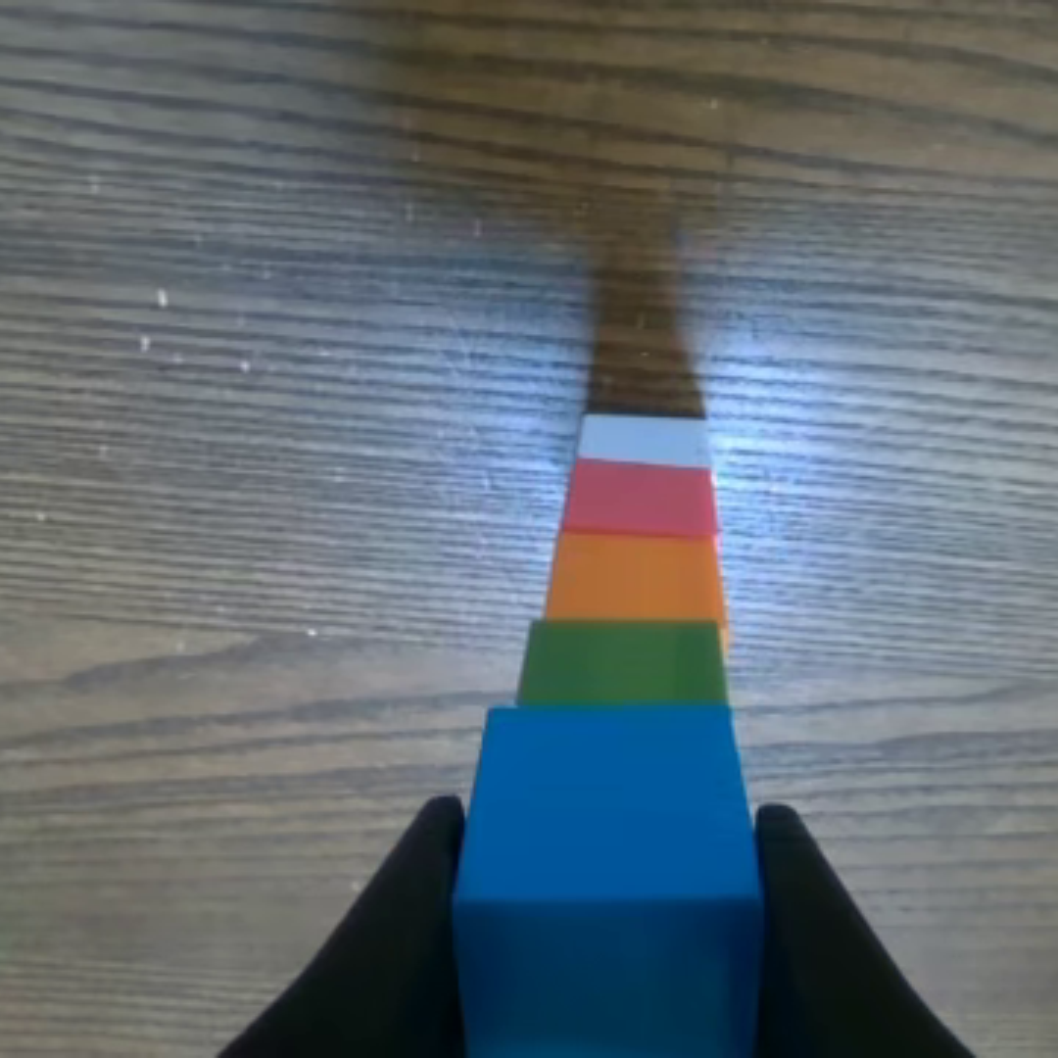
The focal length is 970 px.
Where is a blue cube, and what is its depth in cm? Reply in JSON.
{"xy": [606, 886], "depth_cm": 7.8}
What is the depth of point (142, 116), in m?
0.175
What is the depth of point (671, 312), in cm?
18.9
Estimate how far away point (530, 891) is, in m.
0.077
